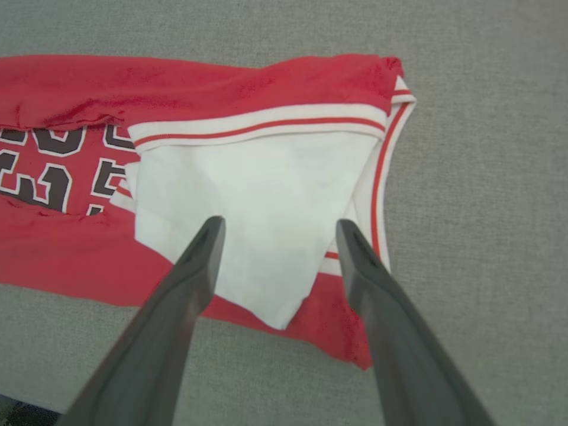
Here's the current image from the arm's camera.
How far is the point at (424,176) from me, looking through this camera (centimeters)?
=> 18 cm.
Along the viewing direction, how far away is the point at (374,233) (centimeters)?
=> 17 cm.
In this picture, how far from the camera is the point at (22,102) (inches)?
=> 8 in.
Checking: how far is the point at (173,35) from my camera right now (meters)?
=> 0.21 m.
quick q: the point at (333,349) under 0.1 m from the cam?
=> No.
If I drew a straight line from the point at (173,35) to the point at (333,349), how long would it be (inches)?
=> 10 in.
